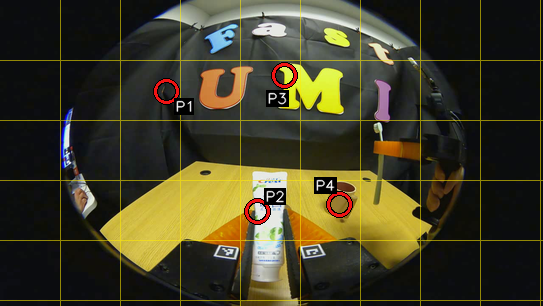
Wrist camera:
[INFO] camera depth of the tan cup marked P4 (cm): 30.8
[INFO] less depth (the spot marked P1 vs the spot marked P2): spot marked P2
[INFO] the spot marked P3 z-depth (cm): 55.4
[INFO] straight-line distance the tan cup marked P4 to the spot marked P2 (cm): 27.9
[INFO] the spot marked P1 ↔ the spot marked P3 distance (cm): 63.6
